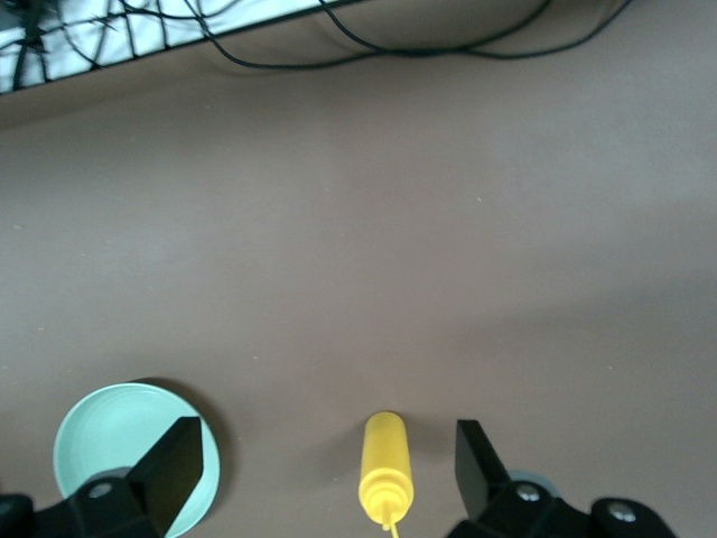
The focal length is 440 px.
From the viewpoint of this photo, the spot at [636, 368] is 50 cm away.
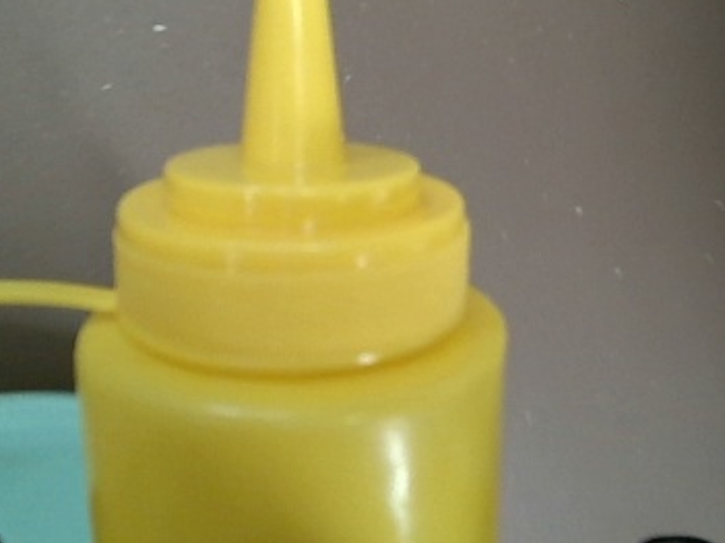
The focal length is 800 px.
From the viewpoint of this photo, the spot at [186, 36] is 25 cm away.
